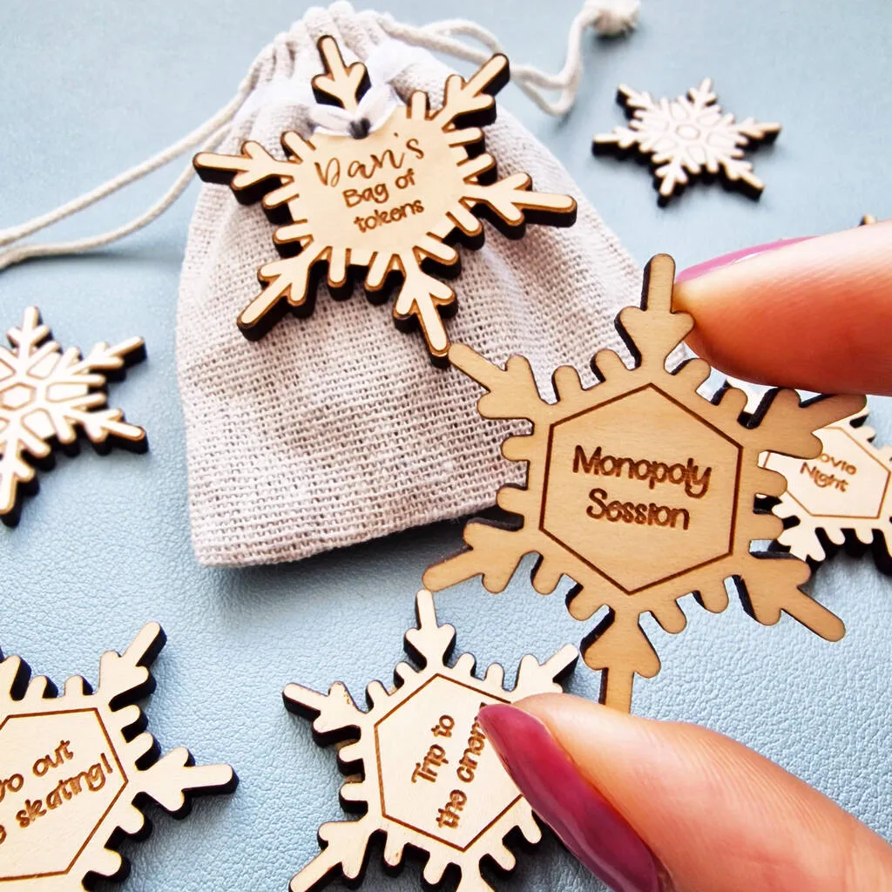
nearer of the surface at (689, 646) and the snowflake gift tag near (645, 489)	The snowflake gift tag near (645, 489)
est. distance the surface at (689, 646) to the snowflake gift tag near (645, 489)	1.8 inches
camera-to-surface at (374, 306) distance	8.2 inches
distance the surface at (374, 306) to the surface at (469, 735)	2.8 inches
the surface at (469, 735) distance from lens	7.2 inches
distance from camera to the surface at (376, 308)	8.2 inches
